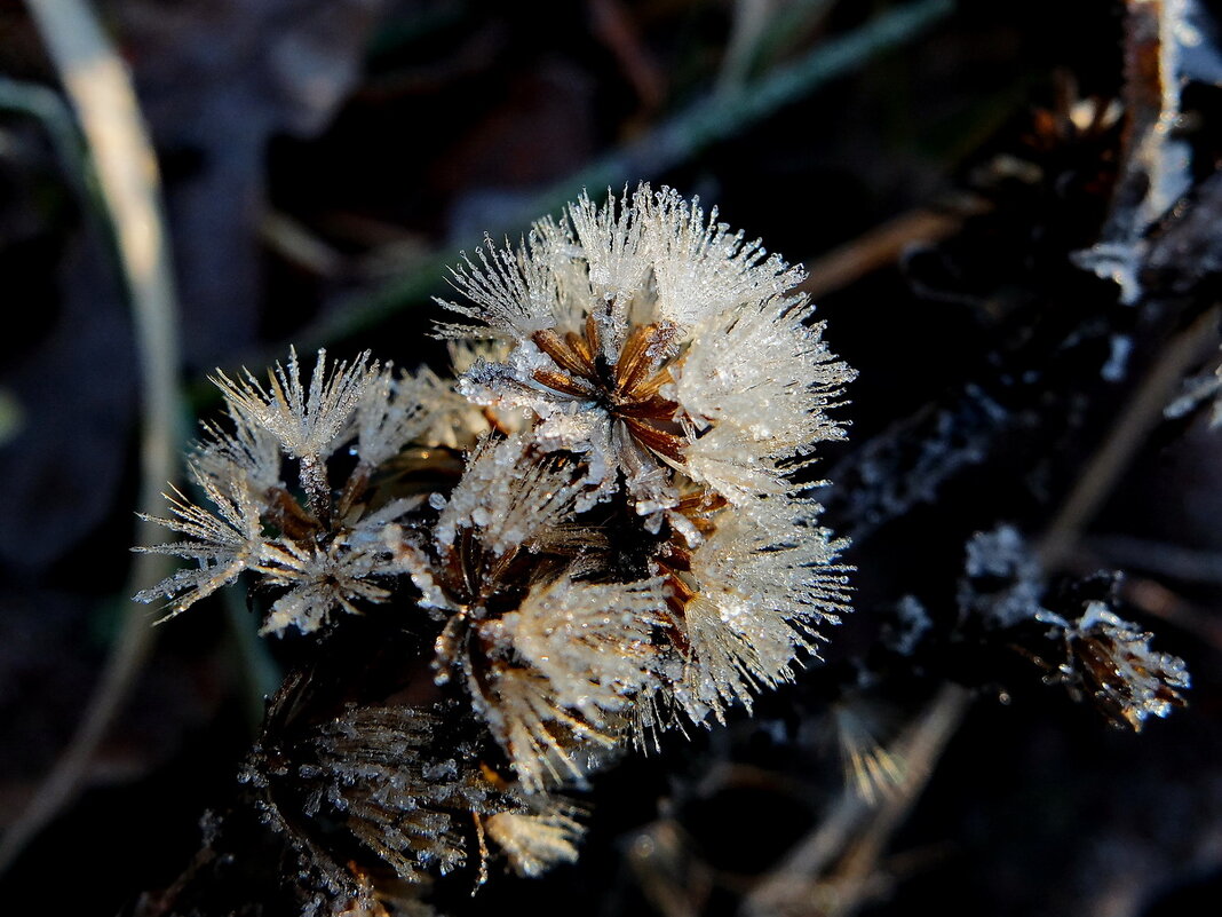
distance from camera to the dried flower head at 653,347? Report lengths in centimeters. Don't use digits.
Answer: five centimetres
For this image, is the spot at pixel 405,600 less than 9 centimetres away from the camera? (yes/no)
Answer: yes
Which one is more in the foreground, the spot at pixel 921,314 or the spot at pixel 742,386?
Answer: the spot at pixel 742,386
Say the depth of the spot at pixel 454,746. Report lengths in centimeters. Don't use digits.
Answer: five centimetres
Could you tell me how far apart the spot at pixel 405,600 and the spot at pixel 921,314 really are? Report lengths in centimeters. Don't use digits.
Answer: three centimetres
